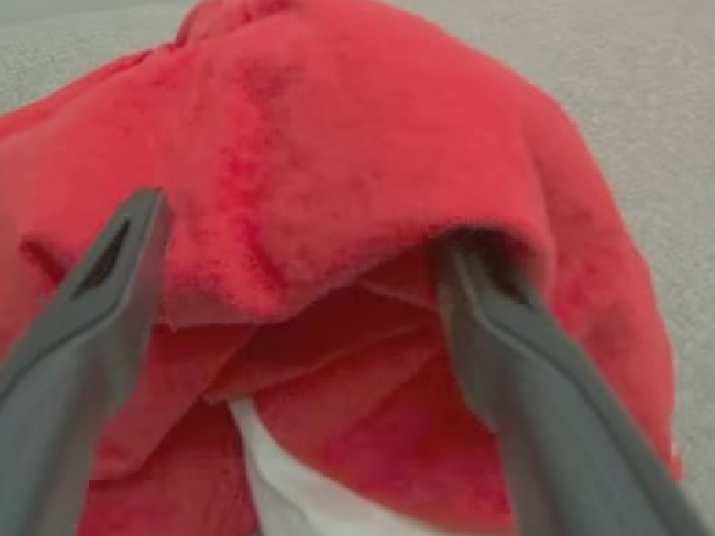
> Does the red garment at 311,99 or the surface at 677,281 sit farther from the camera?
The surface at 677,281 is the farther one.
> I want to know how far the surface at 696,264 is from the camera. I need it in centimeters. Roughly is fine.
The surface at 696,264 sits about 26 cm away.
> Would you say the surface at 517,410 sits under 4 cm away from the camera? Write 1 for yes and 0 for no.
0
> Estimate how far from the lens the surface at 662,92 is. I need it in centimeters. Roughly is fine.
Somewhere near 35 cm.
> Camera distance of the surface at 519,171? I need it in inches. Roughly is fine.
Maybe 4 in.
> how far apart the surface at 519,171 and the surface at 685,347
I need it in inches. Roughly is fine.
roughly 6 in
